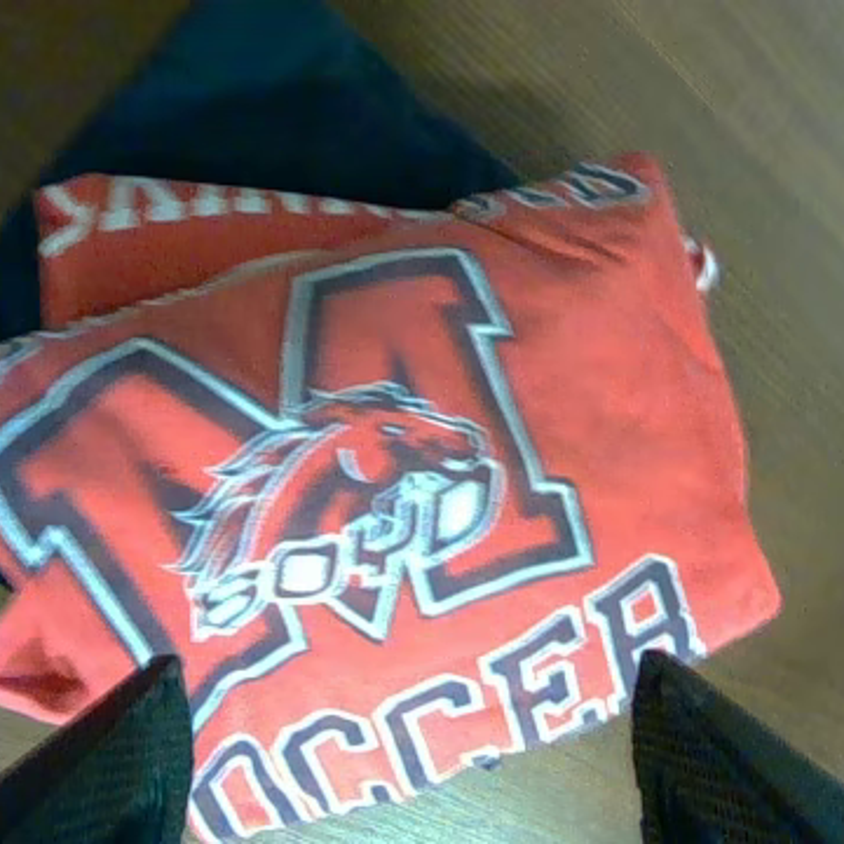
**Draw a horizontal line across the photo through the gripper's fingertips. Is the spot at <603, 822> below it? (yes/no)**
Yes

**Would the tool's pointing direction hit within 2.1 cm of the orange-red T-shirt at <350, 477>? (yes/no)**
No

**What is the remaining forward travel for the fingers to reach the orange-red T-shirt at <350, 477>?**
10.7 cm

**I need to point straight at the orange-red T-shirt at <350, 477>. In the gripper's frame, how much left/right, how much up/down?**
Left by 1.7 cm, down by 3.1 cm

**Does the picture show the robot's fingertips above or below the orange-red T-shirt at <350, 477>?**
Below

